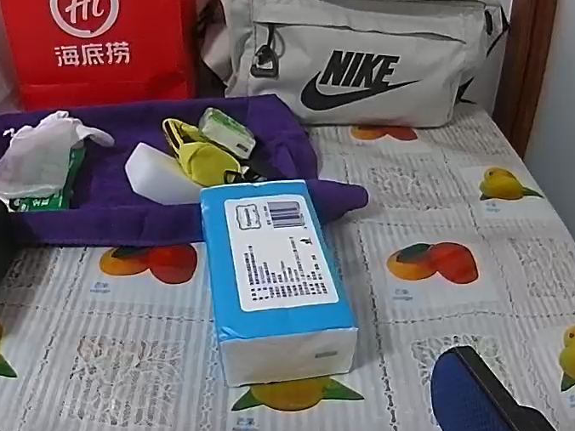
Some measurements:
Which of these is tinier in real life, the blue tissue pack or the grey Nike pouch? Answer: blue tissue pack
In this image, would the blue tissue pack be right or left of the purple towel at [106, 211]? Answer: right
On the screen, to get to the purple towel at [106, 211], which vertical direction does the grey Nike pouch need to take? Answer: down
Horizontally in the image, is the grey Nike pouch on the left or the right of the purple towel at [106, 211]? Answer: right
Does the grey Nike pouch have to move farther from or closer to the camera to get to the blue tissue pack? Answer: closer
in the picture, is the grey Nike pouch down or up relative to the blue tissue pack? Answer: up
